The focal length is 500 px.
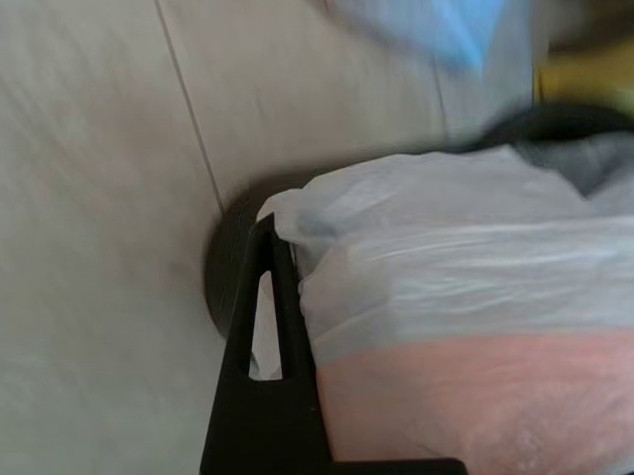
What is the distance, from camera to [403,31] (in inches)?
18.63

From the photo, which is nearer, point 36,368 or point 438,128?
point 36,368

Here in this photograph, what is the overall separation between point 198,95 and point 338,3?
146mm

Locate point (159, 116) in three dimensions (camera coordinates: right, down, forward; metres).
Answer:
(-0.132, -0.101, 0.402)

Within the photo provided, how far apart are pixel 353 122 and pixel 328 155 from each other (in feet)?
0.163

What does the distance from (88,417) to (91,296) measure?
10.3 cm

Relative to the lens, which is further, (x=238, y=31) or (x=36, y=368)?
(x=238, y=31)

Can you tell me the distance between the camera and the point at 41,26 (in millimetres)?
342

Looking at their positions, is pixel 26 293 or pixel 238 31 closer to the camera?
pixel 26 293

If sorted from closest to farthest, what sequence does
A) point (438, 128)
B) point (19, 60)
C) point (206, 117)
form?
point (19, 60) → point (206, 117) → point (438, 128)

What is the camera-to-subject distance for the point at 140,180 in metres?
0.398

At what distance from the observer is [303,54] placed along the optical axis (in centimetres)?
48.4

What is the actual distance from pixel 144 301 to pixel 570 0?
2.133 ft

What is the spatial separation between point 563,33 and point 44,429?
754 millimetres

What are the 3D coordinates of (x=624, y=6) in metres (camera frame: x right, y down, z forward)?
(0.374, -0.285, 0.675)

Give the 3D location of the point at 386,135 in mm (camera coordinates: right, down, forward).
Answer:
(73, -112, 564)

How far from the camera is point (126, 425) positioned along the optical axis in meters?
0.408

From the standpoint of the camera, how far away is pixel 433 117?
1.989 feet

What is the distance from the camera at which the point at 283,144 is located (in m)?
0.480

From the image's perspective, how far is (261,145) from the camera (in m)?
0.464

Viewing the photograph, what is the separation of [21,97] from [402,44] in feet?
1.299

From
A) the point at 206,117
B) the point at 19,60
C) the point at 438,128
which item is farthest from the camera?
the point at 438,128

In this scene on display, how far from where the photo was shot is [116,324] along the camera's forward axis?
395 mm
